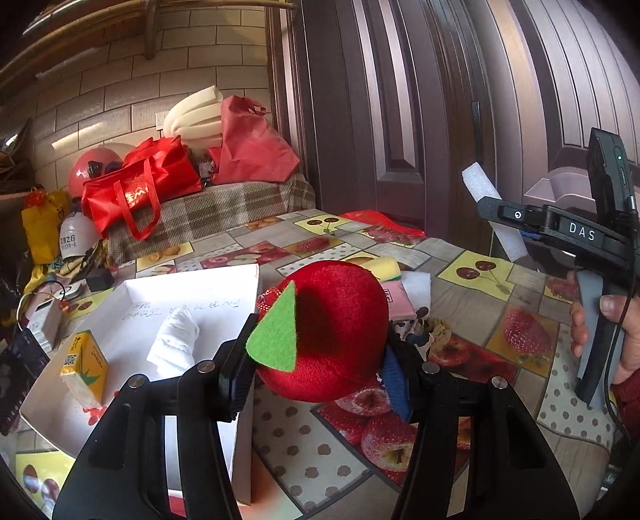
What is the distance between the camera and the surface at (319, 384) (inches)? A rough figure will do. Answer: 3 in
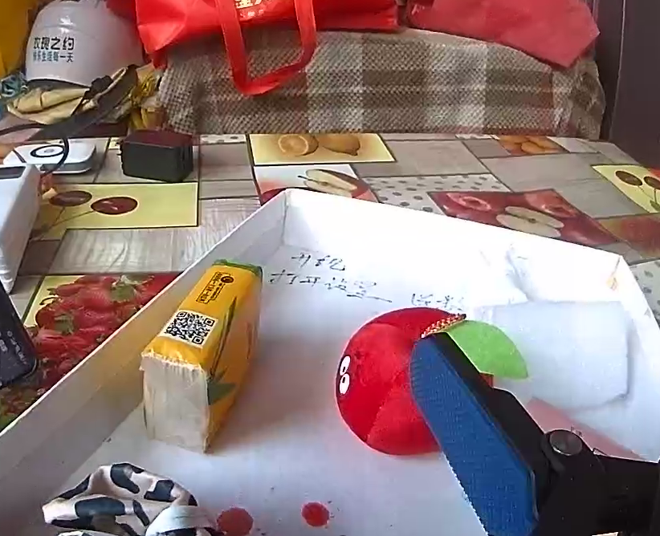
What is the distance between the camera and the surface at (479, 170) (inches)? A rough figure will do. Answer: 21 in
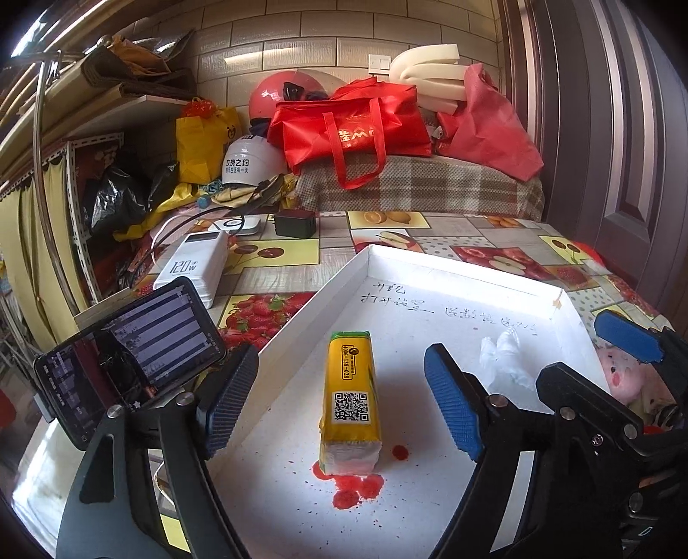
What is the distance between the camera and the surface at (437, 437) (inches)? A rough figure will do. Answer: 6 in
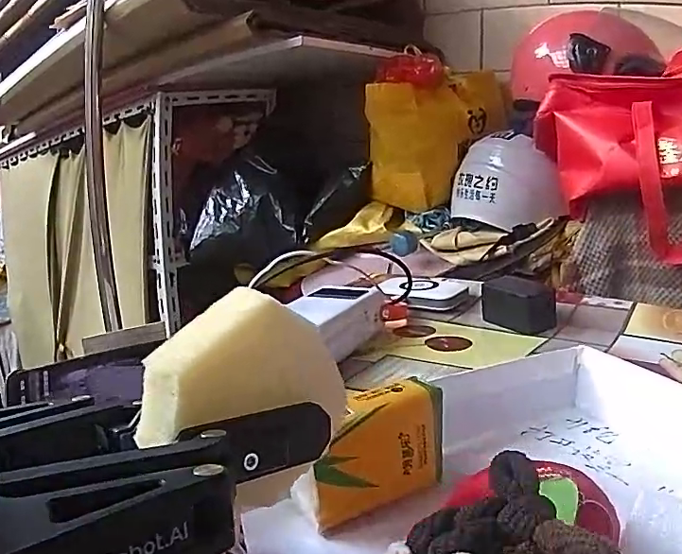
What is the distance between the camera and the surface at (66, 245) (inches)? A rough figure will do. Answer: 55 in
